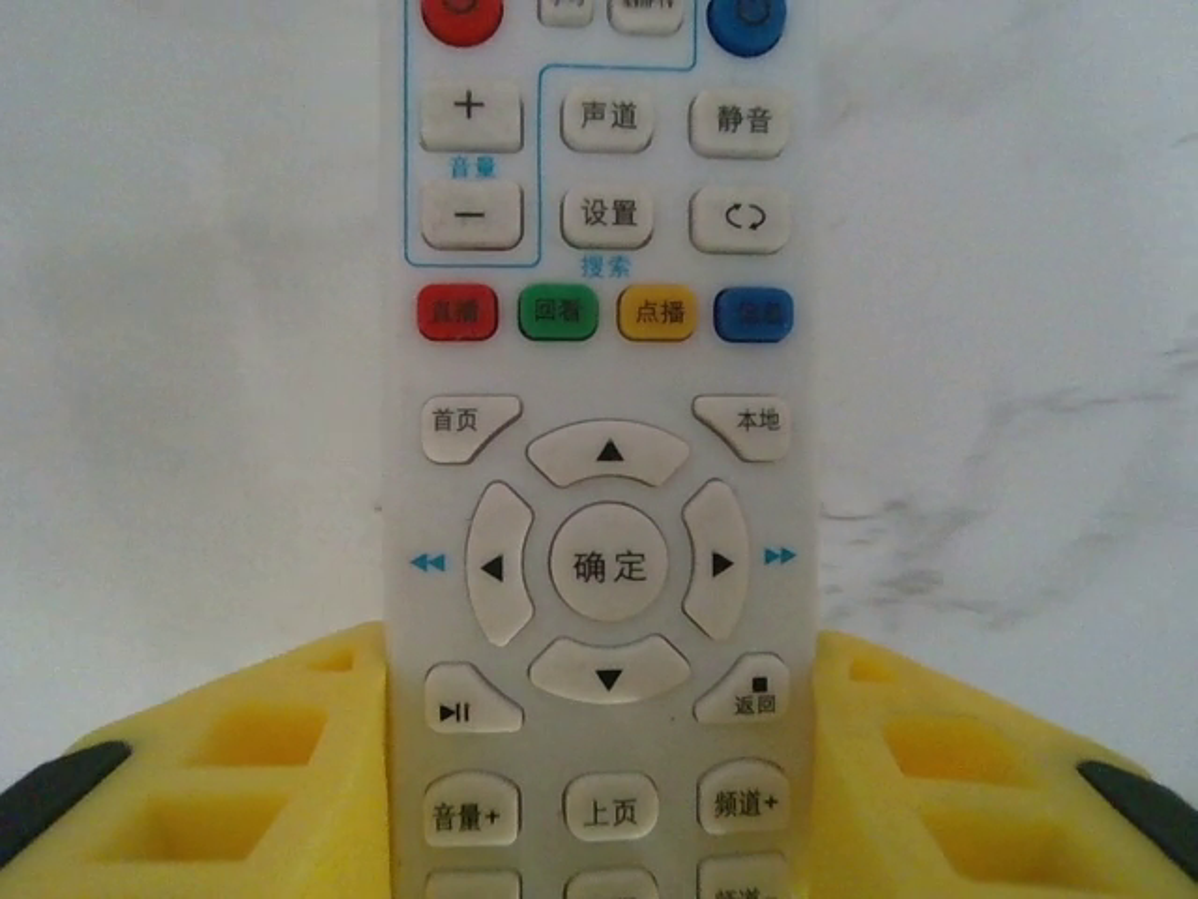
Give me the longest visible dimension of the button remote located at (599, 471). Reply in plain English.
Tip to tip, the button remote located at (599, 471) measures about 1.7 cm.
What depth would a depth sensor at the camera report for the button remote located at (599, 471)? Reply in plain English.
The button remote located at (599, 471) appears at a camera distance of 7.7 cm.
